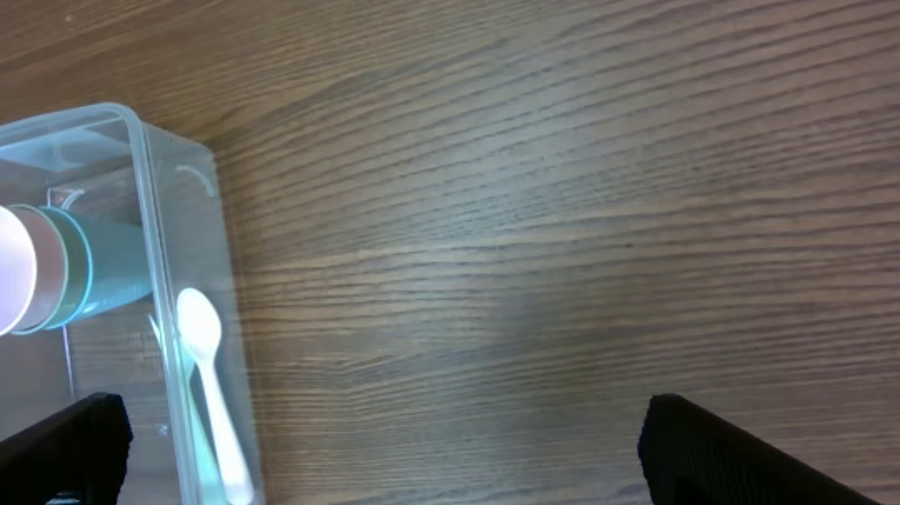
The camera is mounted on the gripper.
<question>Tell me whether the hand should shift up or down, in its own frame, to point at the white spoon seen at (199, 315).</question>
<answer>Down.</answer>
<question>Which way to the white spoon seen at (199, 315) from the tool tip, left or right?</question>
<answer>left</answer>
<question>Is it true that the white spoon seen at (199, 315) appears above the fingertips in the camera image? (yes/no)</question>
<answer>Yes.</answer>
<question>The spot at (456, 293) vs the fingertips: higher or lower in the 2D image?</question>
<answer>Higher.</answer>
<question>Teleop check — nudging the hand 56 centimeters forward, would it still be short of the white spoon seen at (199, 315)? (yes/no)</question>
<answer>No.</answer>
